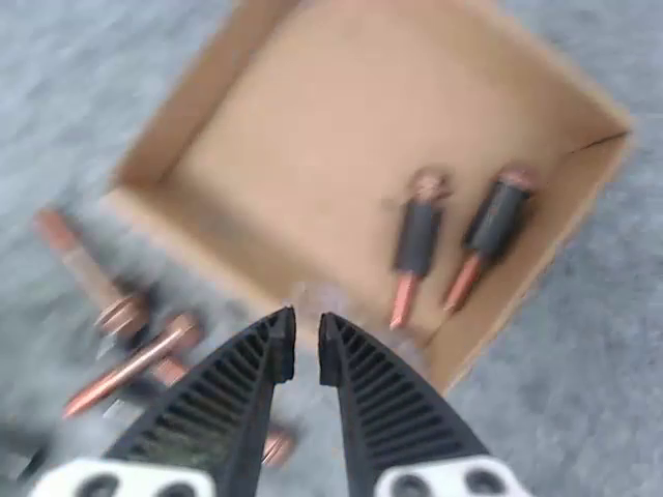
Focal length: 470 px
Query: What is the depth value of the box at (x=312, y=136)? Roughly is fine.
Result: 24 cm
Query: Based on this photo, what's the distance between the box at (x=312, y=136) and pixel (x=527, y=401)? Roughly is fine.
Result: 18 cm
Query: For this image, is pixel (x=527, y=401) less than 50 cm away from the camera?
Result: yes
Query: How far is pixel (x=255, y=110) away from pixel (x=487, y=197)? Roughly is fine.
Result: 13 cm
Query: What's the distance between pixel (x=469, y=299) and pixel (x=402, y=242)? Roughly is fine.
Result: 5 cm
